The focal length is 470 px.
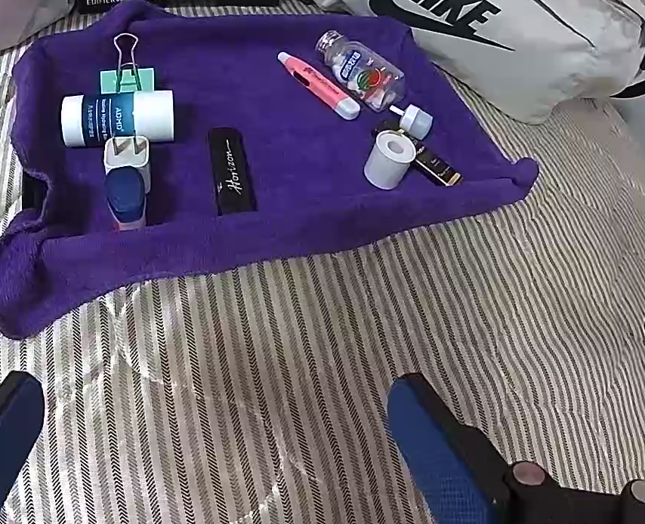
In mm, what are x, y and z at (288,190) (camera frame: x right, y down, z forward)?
(-22, -47, 307)

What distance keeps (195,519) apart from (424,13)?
1.451 feet

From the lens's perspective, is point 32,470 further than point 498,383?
No

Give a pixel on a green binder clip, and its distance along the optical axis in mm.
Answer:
[126,74], 302 mm

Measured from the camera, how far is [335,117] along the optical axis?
0.36m

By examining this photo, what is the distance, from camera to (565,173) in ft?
1.38

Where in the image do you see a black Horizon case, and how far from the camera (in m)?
[230, 171], 0.288 m

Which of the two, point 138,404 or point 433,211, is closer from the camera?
point 138,404

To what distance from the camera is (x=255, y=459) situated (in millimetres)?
220

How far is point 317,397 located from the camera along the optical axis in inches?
9.73

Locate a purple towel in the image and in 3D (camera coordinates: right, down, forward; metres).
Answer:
(223, 246), at (-0.054, -0.008, 0.251)

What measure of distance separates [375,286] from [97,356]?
171mm

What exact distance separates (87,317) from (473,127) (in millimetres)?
314

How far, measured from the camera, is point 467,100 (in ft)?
1.42

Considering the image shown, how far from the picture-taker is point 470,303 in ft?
1.00

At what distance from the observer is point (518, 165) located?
33.1 centimetres

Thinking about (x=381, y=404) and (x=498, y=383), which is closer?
(x=381, y=404)

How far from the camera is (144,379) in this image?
0.23m

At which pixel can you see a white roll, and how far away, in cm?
(388, 158), 30.8 cm

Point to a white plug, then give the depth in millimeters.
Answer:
[128,158], 254 millimeters

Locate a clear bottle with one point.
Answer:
[359, 70]

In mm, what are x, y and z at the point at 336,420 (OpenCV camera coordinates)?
(10, 85, 243)

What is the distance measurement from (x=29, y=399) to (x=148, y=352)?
0.15 metres
